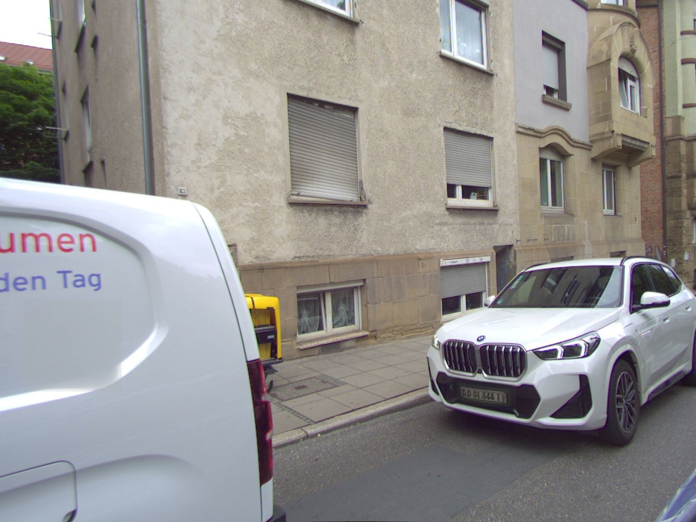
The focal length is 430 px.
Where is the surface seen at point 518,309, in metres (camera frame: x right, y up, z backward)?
(1.79, -0.48, -4.44)

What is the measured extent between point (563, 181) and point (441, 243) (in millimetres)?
6390

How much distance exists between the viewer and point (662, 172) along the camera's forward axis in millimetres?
19867

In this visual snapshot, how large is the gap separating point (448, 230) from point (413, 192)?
1298 millimetres

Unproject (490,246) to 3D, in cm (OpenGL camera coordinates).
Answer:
(344, 32, -1015)

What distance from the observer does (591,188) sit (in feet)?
44.5

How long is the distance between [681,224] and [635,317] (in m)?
20.0

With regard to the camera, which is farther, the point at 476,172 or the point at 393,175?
the point at 476,172

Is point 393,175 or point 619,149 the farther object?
point 619,149

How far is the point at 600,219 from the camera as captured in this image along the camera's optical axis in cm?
1395

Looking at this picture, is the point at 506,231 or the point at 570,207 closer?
the point at 506,231

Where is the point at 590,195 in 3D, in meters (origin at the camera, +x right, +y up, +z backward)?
(7.79, 2.00, -13.50)

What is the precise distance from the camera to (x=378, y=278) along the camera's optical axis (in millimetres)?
7915

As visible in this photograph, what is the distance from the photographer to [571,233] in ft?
41.6

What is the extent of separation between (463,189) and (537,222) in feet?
10.2

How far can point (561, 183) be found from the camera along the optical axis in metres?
13.2

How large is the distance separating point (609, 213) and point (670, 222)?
7912 mm

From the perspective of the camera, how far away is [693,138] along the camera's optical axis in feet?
63.6

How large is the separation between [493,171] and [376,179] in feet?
12.8

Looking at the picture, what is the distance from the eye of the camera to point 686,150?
19.2m

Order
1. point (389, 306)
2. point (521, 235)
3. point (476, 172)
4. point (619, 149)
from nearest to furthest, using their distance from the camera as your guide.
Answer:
1. point (389, 306)
2. point (476, 172)
3. point (521, 235)
4. point (619, 149)

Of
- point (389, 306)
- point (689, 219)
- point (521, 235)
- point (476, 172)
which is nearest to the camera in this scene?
point (389, 306)

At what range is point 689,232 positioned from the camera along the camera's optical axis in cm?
1949
